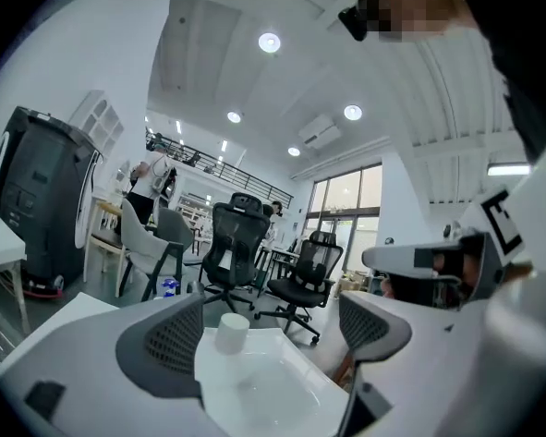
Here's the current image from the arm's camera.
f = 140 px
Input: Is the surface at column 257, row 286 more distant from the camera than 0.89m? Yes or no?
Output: yes
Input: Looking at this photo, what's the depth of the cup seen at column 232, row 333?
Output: 0.29m
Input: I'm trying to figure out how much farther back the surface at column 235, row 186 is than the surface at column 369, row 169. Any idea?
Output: 1.35m
